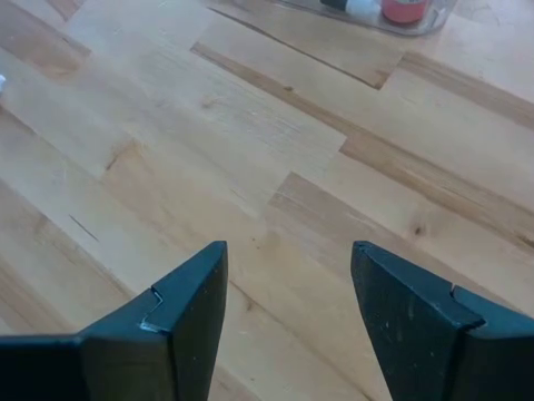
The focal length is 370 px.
Quick one: the pink bottle relative to the gripper fingertips, in centimetres, axes x right, y down, z forward?
(9.3, -15.7, 16.3)
